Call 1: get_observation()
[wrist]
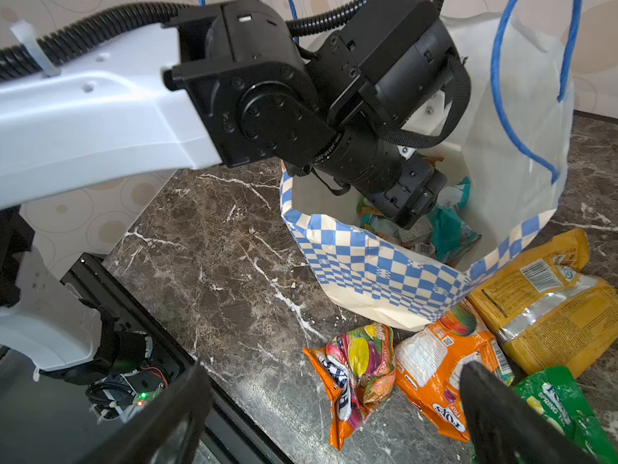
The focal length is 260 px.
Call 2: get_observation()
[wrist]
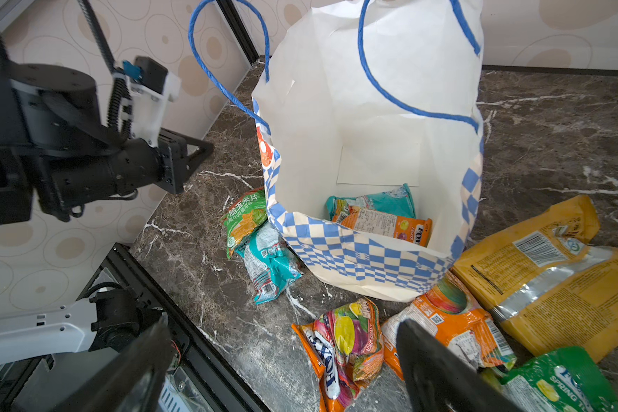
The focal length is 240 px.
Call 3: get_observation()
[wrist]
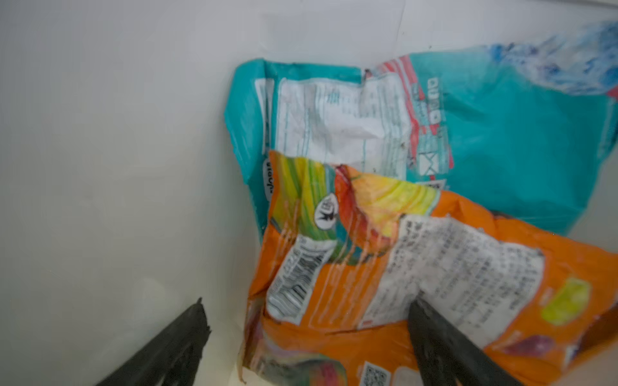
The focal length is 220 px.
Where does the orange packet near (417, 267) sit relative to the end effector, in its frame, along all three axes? 3.7 cm to the right / 3.3 cm up / 0.7 cm back.
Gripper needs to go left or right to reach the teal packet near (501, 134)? Right.
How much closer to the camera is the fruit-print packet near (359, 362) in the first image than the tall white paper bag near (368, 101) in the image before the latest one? 5.4 cm.
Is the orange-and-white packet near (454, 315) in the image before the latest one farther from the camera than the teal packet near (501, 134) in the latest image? Yep.
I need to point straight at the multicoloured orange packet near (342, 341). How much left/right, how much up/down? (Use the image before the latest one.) 7.8 cm to the right / 21.5 cm down.
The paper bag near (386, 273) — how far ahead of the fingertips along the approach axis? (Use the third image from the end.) Around 13.0 cm.
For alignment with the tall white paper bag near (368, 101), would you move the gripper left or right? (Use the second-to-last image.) Right.
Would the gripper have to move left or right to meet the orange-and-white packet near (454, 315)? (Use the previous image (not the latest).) Right.
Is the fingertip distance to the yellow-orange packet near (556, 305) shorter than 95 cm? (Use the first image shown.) Yep.
